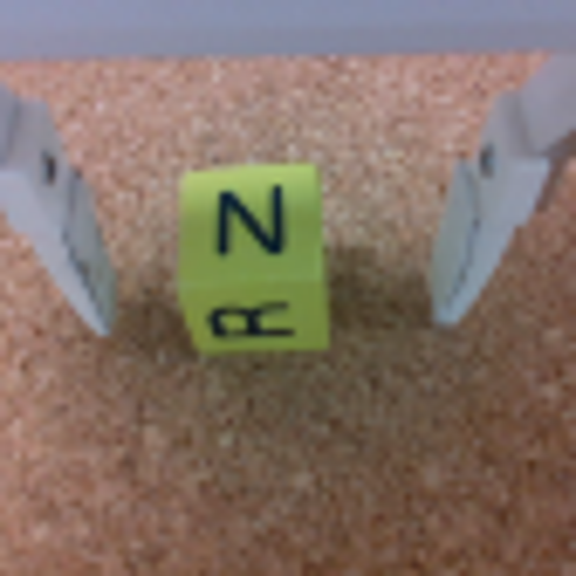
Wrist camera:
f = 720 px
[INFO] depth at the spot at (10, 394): 176 mm.
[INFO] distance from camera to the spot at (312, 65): 226 mm.
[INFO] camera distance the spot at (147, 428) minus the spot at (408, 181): -33 mm.
